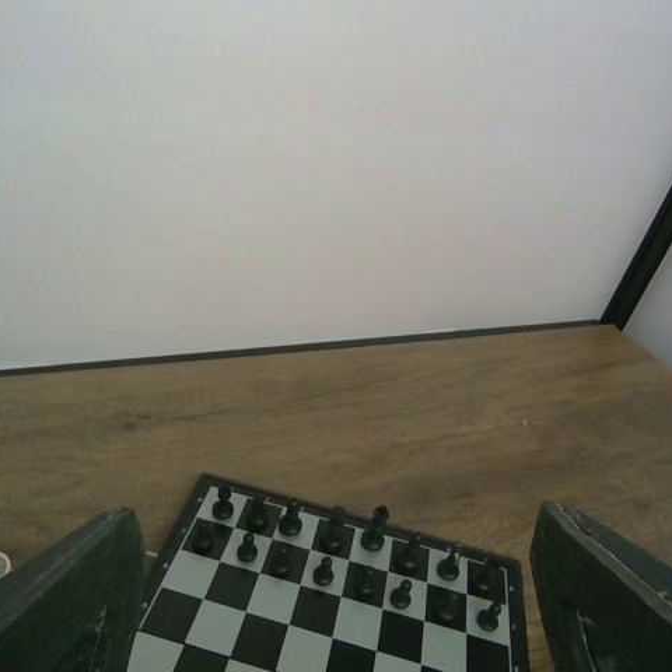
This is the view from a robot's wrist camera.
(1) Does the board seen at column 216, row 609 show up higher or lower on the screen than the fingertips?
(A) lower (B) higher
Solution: A
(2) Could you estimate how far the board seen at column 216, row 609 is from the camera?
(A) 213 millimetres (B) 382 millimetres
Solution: B
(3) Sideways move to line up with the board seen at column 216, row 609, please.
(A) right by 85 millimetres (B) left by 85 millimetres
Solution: B
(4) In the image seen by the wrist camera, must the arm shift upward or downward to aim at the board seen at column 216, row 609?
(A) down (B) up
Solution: A
